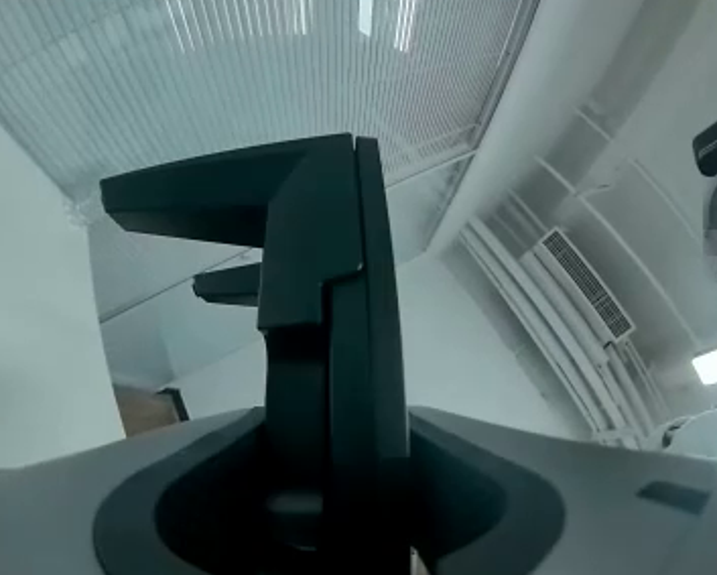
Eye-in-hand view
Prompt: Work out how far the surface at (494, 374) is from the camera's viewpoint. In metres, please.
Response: about 2.257 m

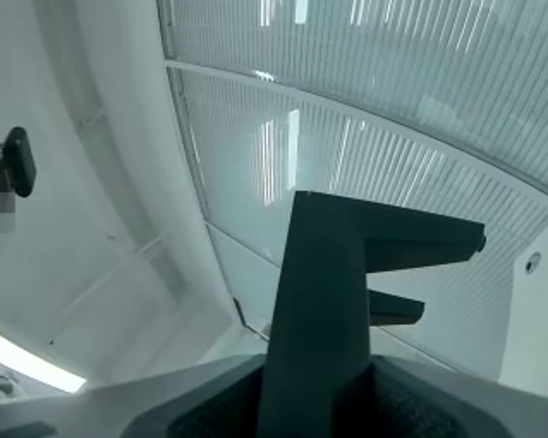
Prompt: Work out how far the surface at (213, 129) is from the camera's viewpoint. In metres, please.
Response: about 1.224 m

